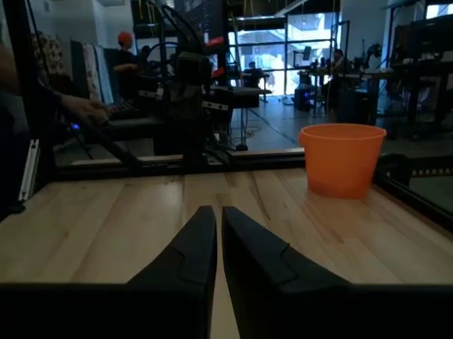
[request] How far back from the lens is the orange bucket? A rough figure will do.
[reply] 21 inches
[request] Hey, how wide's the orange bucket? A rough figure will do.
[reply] 5 inches
